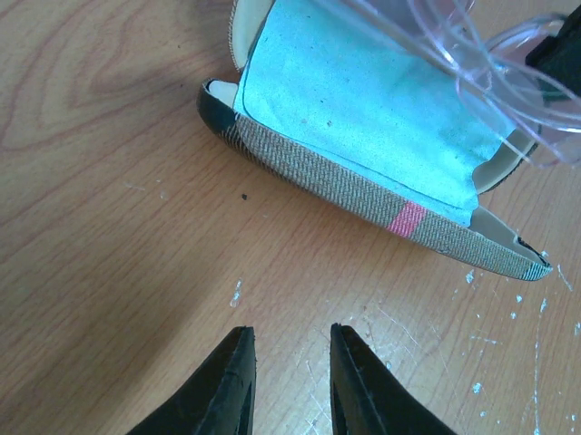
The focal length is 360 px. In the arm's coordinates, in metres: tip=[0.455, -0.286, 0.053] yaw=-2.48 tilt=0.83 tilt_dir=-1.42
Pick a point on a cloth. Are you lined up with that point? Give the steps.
Cloth: pixel (363, 101)
Where the gripper would land if it went straight down: (241, 340)
Offset right in the picture ≈ 0.047 m
Offset up in the picture ≈ 0.101 m
Picture right, in the arm's axes = (cos(yaw), sin(yaw)) = (cos(-2.48), sin(-2.48)) = (-0.789, -0.614)
Picture up, in the arm's axes = (-sin(yaw), cos(yaw)) = (0.614, -0.789)
Move = offset right × picture right + offset up × picture up = 0.047 × (-0.789, -0.614) + 0.101 × (0.614, -0.789) = (0.025, -0.109) m
Goal = tip + move = (0.455, -0.286) + (0.025, -0.109) = (0.480, -0.395) m
Length of the move = √(0.025² + (-0.109)²) = 0.112 m
Lined up (within 0.02 m)? 0.112 ≥ 0.02, so no
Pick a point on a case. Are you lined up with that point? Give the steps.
Case: pixel (363, 194)
Where the gripper would land if it went straight down: (241, 340)
Offset right in the picture ≈ 0.025 m
Offset up in the picture ≈ 0.047 m
Picture right, in the arm's axes = (cos(yaw), sin(yaw)) = (cos(-2.48), sin(-2.48)) = (-0.789, -0.614)
Picture up, in the arm's axes = (-sin(yaw), cos(yaw)) = (0.614, -0.789)
Move = offset right × picture right + offset up × picture up = 0.025 × (-0.789, -0.614) + 0.047 × (0.614, -0.789) = (0.009, -0.052) m
Goal = tip + move = (0.455, -0.286) + (0.009, -0.052) = (0.464, -0.338) m
Length of the move = √(0.009² + (-0.052)²) = 0.053 m
Lined up (within 0.02 m)? 0.053 ≥ 0.02, so no
